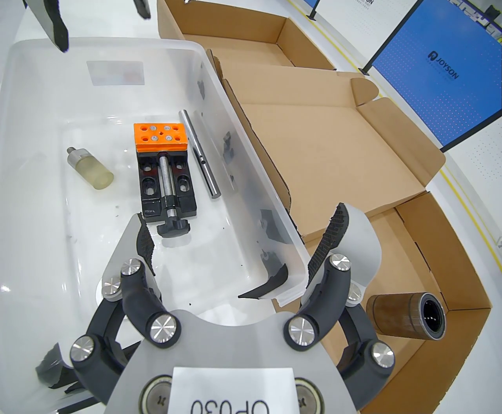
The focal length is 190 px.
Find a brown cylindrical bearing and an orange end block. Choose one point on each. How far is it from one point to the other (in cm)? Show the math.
Brown cylindrical bearing: pixel (405, 315), depth ≈ 20.3 cm
Orange end block: pixel (150, 137), depth ≈ 21.0 cm
Difference across the image ≈ 35.1 cm
Depth difference = 21.0 - 20.3 = 0.7 cm
Straight-line distance = √(difference across the image² + depth difference²) = √(35.1² + 0.7²) = 35.1 cm
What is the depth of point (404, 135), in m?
0.32
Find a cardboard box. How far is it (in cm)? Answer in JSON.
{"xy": [326, 142], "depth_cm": 28.7}
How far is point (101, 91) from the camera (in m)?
0.23
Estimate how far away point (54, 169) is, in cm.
21.4
